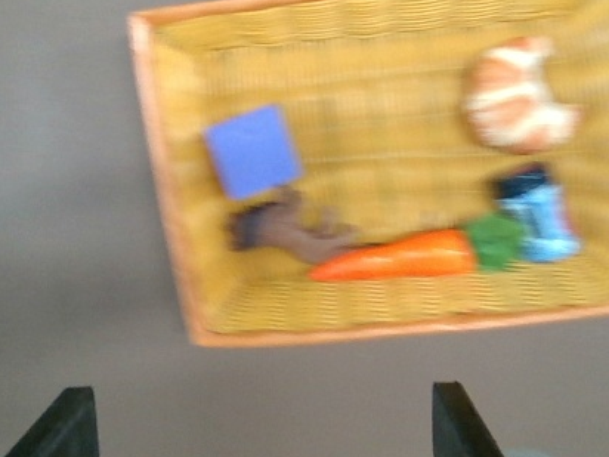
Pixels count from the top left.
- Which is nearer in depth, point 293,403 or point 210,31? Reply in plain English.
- Should be point 210,31.
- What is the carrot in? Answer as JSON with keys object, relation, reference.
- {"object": "carrot", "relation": "in", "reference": "yellow basket"}
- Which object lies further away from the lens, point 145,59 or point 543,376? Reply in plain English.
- point 543,376
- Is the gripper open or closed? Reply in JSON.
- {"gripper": "open"}
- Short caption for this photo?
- Assorted small items in a yellow basket
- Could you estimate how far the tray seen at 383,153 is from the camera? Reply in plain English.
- The depth is 0.505 meters.
